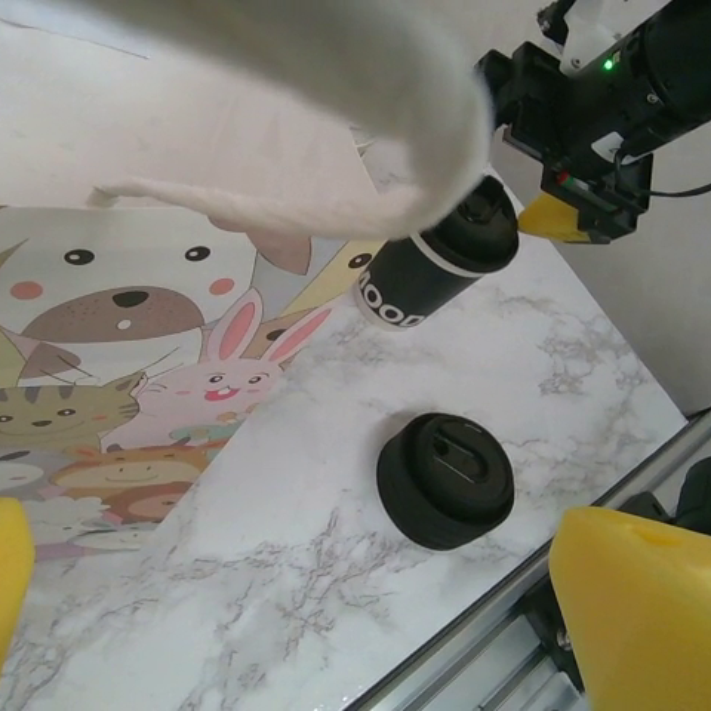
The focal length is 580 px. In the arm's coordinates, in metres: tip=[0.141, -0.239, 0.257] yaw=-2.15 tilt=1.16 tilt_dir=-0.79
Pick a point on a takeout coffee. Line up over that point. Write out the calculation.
Takeout coffee: pixel (445, 259)
Spot straight below the gripper: (81, 670)
Gap right in the picture ≈ 0.177 m
Gap up in the picture ≈ 0.252 m
Picture right, in the arm's axes = (cos(yaw), sin(yaw)) = (cos(-2.15), sin(-2.15)) = (-0.547, -0.837)
Picture up, in the arm's axes = (-sin(yaw), cos(yaw)) = (0.837, -0.547)
Move = gap right × picture right + gap up × picture up = 0.177 × (-0.547, -0.837) + 0.252 × (0.837, -0.547) = (0.114, -0.286) m
Goal = tip + move = (0.141, -0.239) + (0.114, -0.286) = (0.255, -0.525) m
Length of the move = √(0.114² + (-0.286)²) = 0.308 m
Lined up to begin with (within 0.02 m)? 0.308 ≥ 0.02, so no
